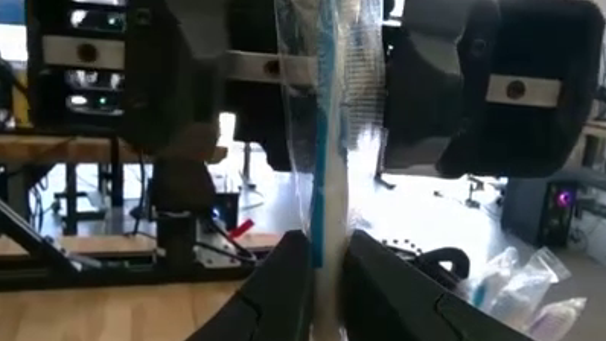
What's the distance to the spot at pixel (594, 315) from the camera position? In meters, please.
It's about 2.378 meters away.
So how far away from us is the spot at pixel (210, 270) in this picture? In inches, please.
About 25.7 inches.
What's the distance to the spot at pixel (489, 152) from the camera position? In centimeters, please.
Around 17.0 centimeters.
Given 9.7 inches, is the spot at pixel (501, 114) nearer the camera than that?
yes
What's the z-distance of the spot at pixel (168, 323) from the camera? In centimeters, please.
Its depth is about 54.7 centimeters.
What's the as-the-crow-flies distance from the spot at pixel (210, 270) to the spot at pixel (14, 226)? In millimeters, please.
Roughly 244 millimeters in a straight line.
